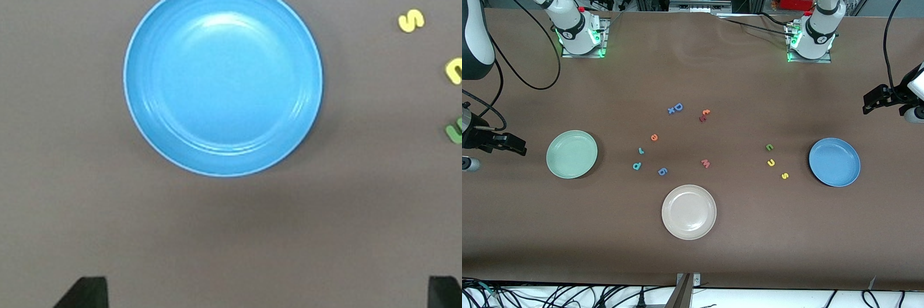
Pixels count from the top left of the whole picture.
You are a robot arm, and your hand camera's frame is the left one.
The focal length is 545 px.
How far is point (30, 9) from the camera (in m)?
0.551
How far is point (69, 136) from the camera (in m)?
0.570
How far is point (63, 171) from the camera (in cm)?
57.5
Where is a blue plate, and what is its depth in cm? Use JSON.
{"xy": [221, 79], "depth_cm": 56.0}
